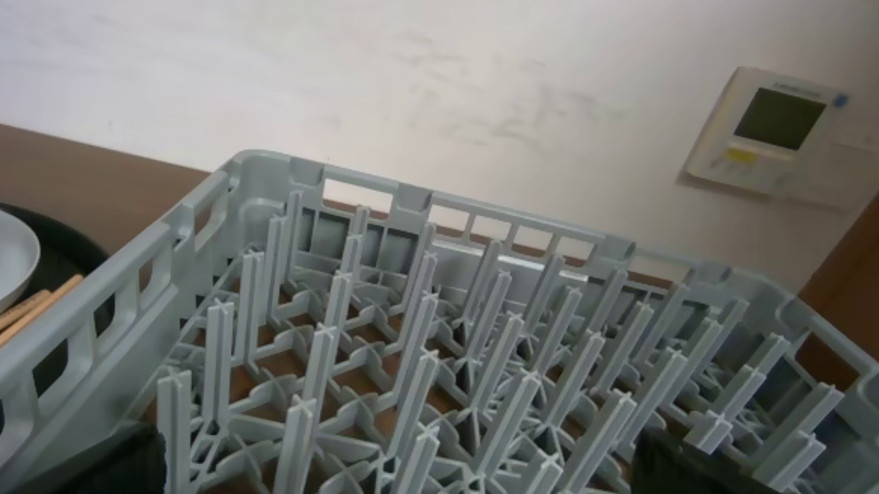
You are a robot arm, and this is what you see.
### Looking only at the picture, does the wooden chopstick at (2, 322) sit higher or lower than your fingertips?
higher

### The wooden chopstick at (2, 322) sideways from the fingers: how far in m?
left by 0.254

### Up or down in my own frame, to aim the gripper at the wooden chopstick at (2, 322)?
down

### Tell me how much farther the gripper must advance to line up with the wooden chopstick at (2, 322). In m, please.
0.196

